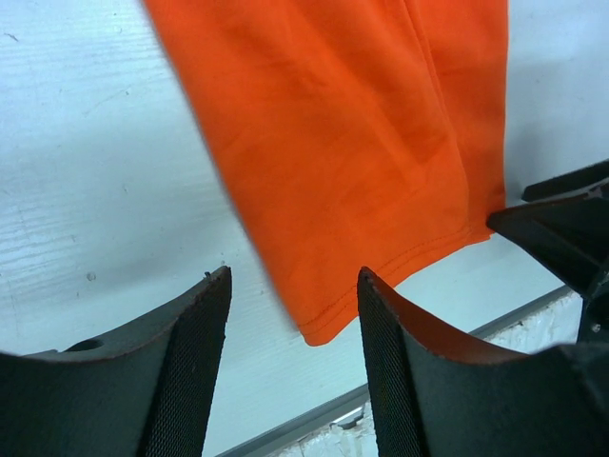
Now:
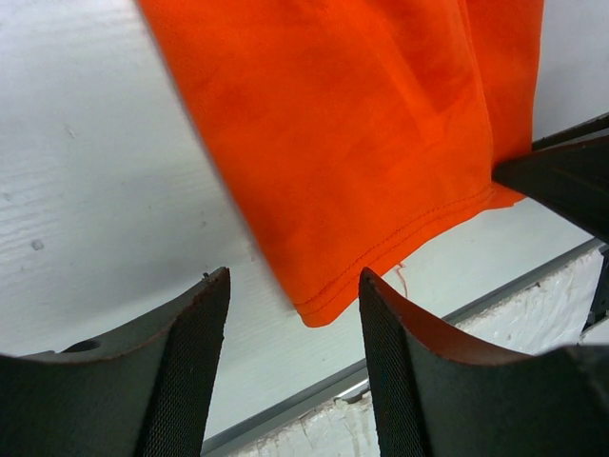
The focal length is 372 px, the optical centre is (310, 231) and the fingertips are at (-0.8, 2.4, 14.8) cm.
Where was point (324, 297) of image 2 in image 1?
[324, 318]
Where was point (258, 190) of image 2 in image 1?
[269, 229]
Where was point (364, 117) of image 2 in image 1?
[358, 168]
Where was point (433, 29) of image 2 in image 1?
[412, 100]
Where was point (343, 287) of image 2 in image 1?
[341, 310]
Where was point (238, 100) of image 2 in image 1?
[255, 154]
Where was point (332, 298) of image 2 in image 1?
[332, 319]
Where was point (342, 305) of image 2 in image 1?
[340, 324]
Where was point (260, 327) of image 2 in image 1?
[265, 352]
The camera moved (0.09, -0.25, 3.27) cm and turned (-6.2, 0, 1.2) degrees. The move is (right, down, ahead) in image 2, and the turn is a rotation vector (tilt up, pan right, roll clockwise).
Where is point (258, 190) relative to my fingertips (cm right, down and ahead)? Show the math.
Same point in image 1: (269, 229)
Lens distortion: small
With the camera's turn undone = (269, 229) rotated by (6.2, 0, -1.2) degrees = (268, 189)
Disparity in x = 268 - 258 = 10 px
Pixels from centre = 268 - 310 = -42 px
Depth = (focal length * move right - pixels from centre * move ahead) / disparity = (372 * 0.09 - (-42) * 3.27) / 10 = (33.48 - (-137.34)) / 10 = 170.82 / 10 = 17.1 cm
Right of the camera = (x - centre x) * depth / focal length = (258 - 310) * 17.1 / 372 = -2.4 cm
Down from the camera = (y - centre y) * depth / focal length = (190 - 231) * 17.1 / 372 = -1.9 cm
From the fingertips = (right, down, depth) - fingertips = (-2.4, -1.9, 17.1) - (-0.8, 2.4, 14.8) = (-1.6, -4.3, 2.3) cm
Between the fingers? no
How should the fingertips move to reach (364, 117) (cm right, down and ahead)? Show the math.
Same point in image 1: (358, 168)
Lens distortion: small
With the camera's turn undone = (358, 168) rotated by (6.2, 0, -1.2) degrees = (357, 125)
Disparity in y = 125 - 117 = 8 px, too small to triangulate
Estimated depth ≈ 18.0 cm
Right of the camera = (x - centre x) * depth / focal length = (364 - 310) * 18.0 / 372 = 2.6 cm
Down from the camera = (y - centre y) * depth / focal length = (117 - 231) * 18.0 / 372 = -5.5 cm
From the fingertips = (right, down, depth) - fingertips = (2.6, -5.5, 18.0) - (-0.8, 2.4, 14.8) = (3.4, -7.9, 3.2) cm
Between the fingers? no
